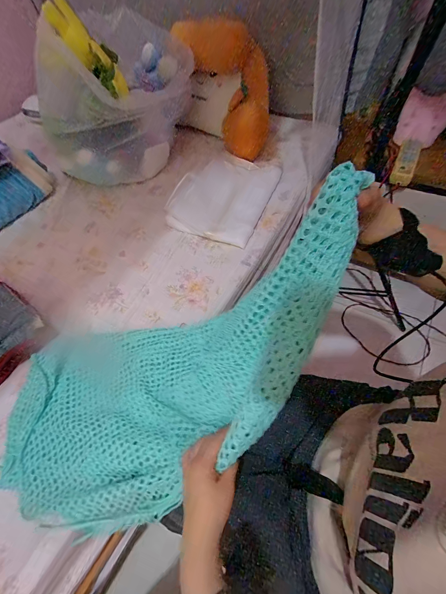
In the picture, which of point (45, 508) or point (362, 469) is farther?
point (45, 508)

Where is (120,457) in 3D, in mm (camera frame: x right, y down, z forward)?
(-158, 249, 392)

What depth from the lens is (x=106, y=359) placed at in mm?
523

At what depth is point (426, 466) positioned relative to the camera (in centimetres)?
21.0

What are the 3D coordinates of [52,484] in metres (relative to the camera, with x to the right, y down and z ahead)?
(-0.269, 0.297, 0.399)

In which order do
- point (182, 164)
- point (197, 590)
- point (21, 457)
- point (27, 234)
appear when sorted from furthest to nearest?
point (182, 164) > point (27, 234) > point (21, 457) > point (197, 590)

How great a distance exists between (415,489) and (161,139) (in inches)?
37.92

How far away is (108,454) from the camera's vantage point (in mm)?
400

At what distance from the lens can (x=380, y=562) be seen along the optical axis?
7.82 inches

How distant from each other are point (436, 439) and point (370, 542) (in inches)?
4.20

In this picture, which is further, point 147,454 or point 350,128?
point 350,128

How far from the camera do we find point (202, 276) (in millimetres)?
632

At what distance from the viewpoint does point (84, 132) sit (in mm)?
723

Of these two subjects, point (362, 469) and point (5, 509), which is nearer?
point (362, 469)

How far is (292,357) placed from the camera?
28.2 cm

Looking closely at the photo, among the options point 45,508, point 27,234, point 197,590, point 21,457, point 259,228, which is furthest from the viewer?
point 27,234

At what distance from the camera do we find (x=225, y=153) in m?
0.84

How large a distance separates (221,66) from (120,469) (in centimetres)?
100.6

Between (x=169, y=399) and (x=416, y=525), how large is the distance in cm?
33.7

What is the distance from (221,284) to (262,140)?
67.1 cm

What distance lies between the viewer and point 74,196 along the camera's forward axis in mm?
843

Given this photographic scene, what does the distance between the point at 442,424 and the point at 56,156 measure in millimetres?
987

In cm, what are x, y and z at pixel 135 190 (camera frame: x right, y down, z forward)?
(-28.2, -34.5, 84.9)
